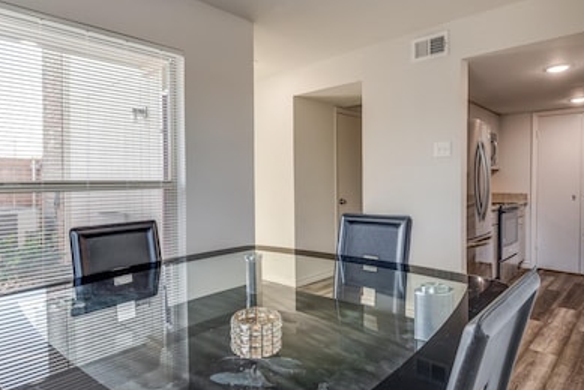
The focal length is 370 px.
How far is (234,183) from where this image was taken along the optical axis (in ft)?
9.27

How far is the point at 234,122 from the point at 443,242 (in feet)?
6.15

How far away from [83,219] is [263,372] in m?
1.63

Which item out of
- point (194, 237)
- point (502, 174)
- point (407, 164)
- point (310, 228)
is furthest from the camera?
point (502, 174)

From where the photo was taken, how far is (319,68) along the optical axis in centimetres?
386

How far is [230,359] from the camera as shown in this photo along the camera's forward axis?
1035mm

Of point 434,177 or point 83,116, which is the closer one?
point 83,116

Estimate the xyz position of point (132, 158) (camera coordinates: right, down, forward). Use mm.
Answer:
(-1006, -239, 2311)

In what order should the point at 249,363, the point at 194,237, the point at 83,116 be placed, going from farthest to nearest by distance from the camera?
the point at 194,237 → the point at 83,116 → the point at 249,363

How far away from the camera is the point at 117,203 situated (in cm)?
226

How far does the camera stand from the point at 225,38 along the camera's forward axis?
8.97 feet

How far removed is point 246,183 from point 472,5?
2.08 meters

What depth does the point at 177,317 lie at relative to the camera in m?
1.37

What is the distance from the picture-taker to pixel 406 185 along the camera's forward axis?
3190mm

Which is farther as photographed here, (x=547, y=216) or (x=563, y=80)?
(x=547, y=216)

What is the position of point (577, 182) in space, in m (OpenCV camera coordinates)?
(3.56, -0.18, 4.77)

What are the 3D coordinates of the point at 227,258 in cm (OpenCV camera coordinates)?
(-40, 38, 228)

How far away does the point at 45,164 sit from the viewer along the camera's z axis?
1.93 metres

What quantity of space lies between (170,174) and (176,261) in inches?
26.7

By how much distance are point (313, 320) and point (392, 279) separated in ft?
1.94

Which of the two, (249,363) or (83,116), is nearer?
(249,363)

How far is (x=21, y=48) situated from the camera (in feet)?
5.95

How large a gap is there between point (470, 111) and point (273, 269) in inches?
135
